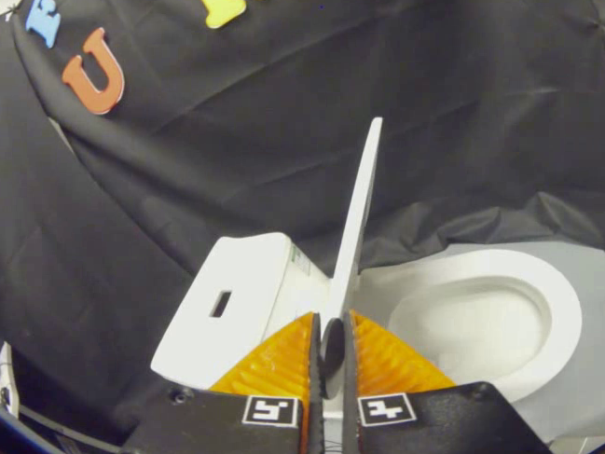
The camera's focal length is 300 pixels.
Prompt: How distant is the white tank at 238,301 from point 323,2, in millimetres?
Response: It comes to 814 millimetres.

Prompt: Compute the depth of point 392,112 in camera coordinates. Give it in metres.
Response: 0.798 metres, roughly.

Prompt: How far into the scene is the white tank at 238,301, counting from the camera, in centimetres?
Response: Close to 48.2 centimetres.

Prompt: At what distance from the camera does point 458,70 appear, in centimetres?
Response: 65.6 centimetres, roughly.

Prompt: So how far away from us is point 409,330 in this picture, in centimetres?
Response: It's 52.5 centimetres away.

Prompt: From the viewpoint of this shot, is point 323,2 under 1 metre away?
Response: Yes

